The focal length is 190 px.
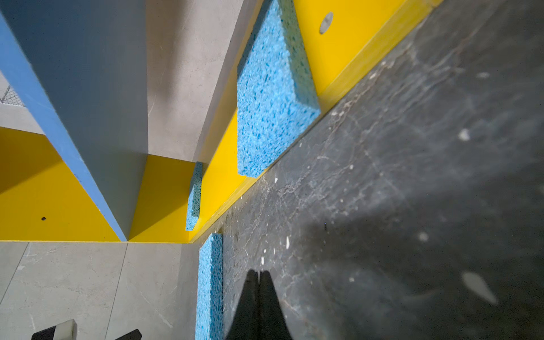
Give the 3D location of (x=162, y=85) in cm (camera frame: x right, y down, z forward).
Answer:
(-26.8, -22.0, 52.9)

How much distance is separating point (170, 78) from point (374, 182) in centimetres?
57.1

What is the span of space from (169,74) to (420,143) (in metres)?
0.57

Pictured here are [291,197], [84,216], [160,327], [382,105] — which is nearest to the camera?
[382,105]

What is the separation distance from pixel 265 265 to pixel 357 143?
4.08 inches

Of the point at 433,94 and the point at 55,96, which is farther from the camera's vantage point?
the point at 55,96

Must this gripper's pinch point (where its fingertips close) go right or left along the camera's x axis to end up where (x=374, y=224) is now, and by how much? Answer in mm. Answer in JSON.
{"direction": "right", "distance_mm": 46}

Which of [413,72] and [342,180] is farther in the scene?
[342,180]

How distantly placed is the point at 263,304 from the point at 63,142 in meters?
0.14

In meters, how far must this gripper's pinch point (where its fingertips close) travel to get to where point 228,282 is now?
0.13

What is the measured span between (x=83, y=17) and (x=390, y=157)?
0.18m

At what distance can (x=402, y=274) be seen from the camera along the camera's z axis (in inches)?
2.52

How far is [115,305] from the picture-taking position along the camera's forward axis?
1.964ft

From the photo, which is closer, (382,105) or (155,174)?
(382,105)

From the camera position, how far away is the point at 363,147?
0.278 ft

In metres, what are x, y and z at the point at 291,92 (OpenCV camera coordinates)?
(0.016, -0.036, 0.094)

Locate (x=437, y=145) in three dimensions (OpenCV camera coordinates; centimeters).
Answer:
(5.7, -0.7, 6.1)

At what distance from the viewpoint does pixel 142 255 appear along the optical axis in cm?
68.3

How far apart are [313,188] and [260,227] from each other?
0.07 metres

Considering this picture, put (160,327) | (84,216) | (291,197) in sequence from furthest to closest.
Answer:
(160,327) → (84,216) → (291,197)

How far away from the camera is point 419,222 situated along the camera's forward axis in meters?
0.06

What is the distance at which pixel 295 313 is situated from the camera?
0.350 ft

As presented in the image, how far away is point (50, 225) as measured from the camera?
35.2 centimetres

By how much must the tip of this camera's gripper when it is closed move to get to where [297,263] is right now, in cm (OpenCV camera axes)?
(2.3, 0.0, 1.8)

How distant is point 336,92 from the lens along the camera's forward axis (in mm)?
98

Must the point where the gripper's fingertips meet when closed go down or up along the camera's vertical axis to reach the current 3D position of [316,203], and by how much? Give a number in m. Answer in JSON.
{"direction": "up", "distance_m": 0.033}

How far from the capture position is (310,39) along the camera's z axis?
0.12m
